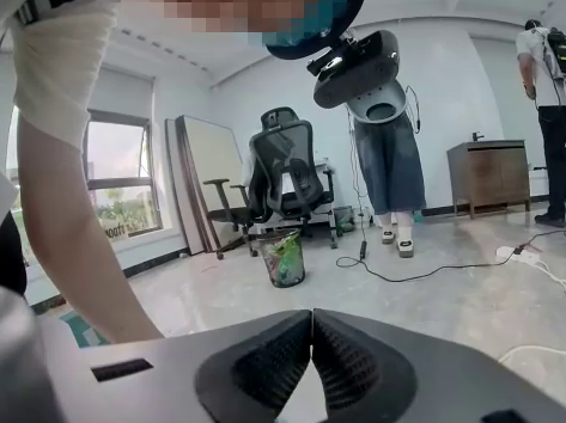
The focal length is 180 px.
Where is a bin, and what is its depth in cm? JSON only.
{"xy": [280, 261], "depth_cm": 92.3}
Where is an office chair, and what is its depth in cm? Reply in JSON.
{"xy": [291, 182], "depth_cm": 141.1}
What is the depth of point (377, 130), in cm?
97.6
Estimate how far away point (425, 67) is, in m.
1.745
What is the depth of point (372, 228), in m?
1.902
